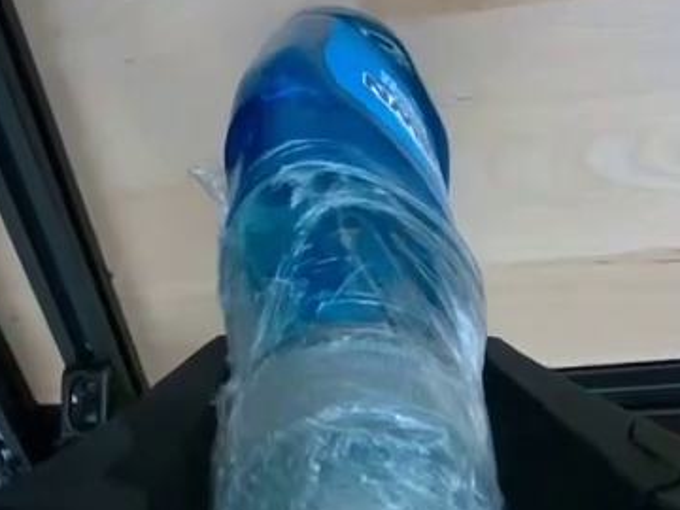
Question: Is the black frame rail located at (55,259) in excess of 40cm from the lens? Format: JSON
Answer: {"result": false}

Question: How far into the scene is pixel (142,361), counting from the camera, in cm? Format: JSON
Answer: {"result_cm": 25.5}

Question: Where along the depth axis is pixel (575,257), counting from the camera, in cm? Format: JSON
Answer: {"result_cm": 22.4}

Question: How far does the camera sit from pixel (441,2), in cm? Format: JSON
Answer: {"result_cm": 18.2}

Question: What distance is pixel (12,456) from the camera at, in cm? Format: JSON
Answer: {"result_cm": 25.0}

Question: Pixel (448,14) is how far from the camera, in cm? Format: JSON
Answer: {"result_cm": 18.3}

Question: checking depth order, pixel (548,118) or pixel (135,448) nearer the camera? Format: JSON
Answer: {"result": "pixel (135,448)"}

